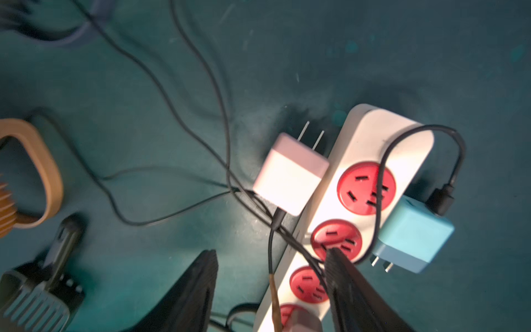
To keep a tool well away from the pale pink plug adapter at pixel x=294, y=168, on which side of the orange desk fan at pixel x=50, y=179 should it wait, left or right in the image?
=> left
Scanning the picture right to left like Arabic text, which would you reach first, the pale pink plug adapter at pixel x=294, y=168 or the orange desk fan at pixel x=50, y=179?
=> the pale pink plug adapter
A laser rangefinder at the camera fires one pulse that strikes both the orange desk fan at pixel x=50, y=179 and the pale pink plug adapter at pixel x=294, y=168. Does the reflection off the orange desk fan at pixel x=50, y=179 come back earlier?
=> no
